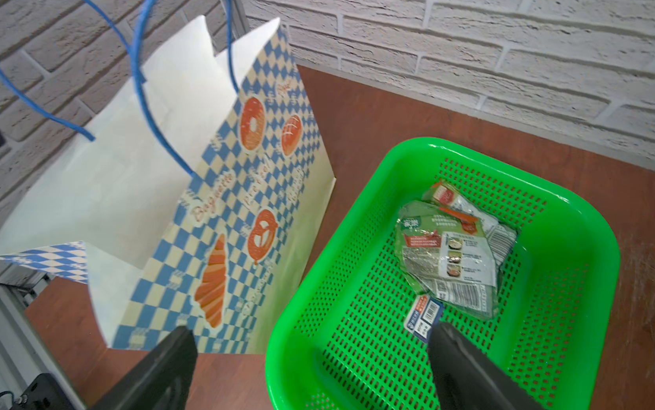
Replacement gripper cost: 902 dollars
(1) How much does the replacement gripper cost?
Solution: 902 dollars
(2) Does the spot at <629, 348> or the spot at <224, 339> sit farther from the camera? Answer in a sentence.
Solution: Of the spot at <629, 348> and the spot at <224, 339>, the one with the larger depth is the spot at <629, 348>.
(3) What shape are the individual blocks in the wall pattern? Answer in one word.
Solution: Rectangular
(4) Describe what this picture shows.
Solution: A blue-and-white checked paper bag with blue handles stands beside a green basket holding a few packaged items, on a brown surface by a white brick wall.
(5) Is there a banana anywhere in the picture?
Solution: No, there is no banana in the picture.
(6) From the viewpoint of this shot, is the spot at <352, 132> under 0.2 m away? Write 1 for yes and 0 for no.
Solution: 0
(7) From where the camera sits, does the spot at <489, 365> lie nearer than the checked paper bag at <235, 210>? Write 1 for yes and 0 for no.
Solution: 1
